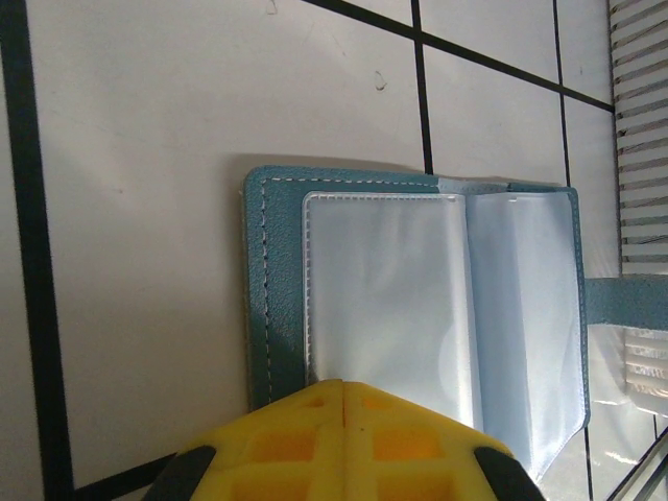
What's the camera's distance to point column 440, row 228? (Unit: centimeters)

11.7 centimeters

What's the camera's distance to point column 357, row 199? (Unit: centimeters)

9.9 centimeters

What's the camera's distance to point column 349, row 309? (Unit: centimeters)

9.7 centimeters

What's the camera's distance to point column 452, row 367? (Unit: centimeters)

11.7 centimeters

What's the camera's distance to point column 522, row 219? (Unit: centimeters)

14.4 centimeters

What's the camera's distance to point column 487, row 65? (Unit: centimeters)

14.9 centimeters

